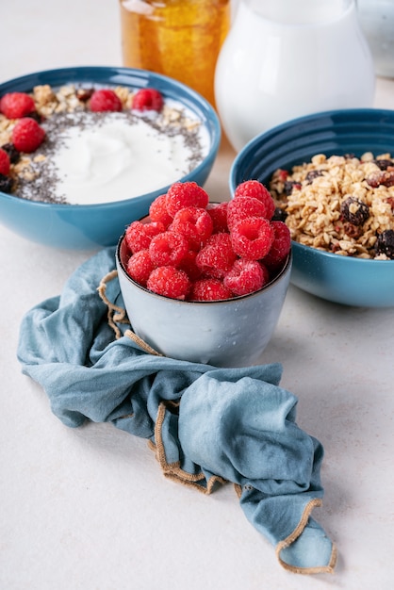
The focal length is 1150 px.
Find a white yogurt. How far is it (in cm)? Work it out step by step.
Location: (120, 158)
Endpoints: (56, 170), (206, 145)
Size in the image = √((206 - 56)² + (170 - 145)²) = 152 px
Actual size ≈ 10.5 cm
Distance from the camera = focal length · actual size / size in the image = 1150 · 10.5 / 152 = 79.4 cm
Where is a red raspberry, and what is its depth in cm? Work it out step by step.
Location: (278, 245)
Endpoints: (273, 269), (283, 222)
Size in the image = √((283 - 273)² + (269 - 222)²) = 48 px
Actual size ≈ 2.6 cm
Distance from the camera = focal length · actual size / size in the image = 1150 · 2.6 / 48 = 62.3 cm
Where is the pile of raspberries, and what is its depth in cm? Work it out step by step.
Location: (207, 244)
Endpoints: (128, 254), (288, 235)
Size in the image = √((288 - 128)² + (254 - 235)²) = 161 px
Actual size ≈ 8.7 cm
Distance from the camera = focal length · actual size / size in the image = 1150 · 8.7 / 161 = 62.1 cm
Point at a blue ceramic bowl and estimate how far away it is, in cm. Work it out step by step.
Location: (205, 319)
Endpoints: (125, 308), (274, 329)
Size in the image = √((274 - 125)² + (329 - 308)²) = 150 px
Actual size ≈ 8.2 cm
Distance from the camera = focal length · actual size / size in the image = 1150 · 8.2 / 150 = 62.9 cm
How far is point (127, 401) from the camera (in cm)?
63.8
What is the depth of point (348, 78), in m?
0.784
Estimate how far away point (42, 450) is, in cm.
63.3
